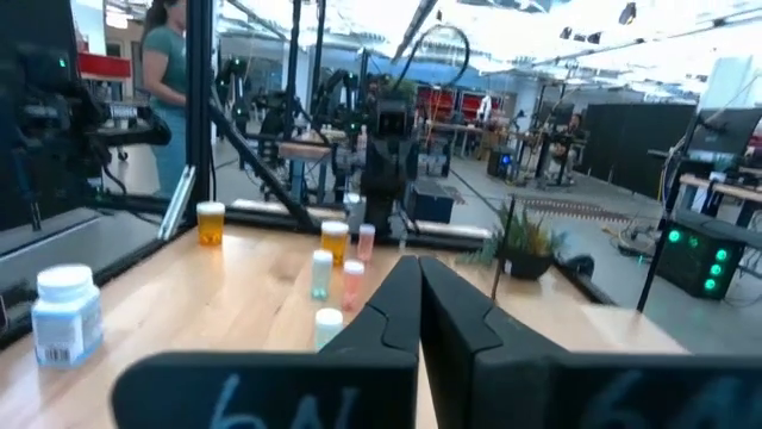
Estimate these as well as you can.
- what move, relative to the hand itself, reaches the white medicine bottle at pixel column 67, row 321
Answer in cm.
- Looks like 29.3 cm left, 15.6 cm down and 19.1 cm forward.
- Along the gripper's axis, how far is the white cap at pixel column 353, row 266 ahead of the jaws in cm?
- Approx. 35.6 cm.
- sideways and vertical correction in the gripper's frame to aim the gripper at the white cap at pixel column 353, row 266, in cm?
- The alignment correction needed for the white cap at pixel column 353, row 266 in the gripper's own frame is 4.8 cm left and 18.9 cm down.
